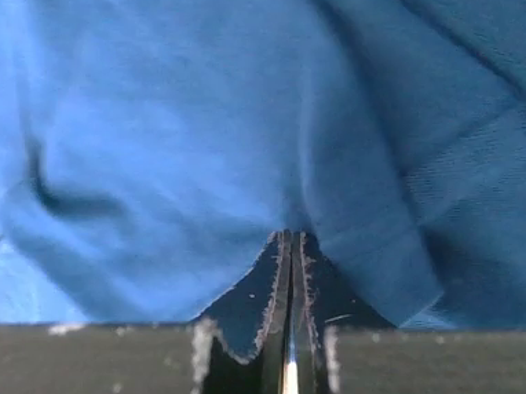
Determine whether the gripper is lined up with the bunched navy cloth at (193, 55) to a tolerance of 2 centimeters.
No.
Looking down the gripper's axis, how far ahead of the tips is the bunched navy cloth at (193, 55), in centimeters?
2.8 centimeters.
